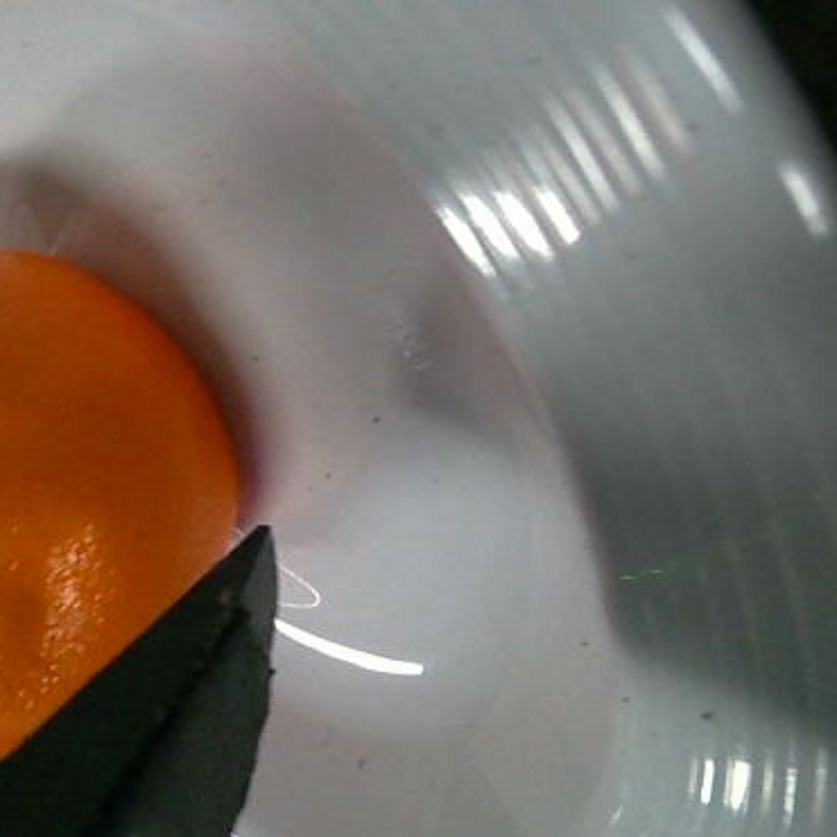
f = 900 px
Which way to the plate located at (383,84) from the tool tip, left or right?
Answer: left
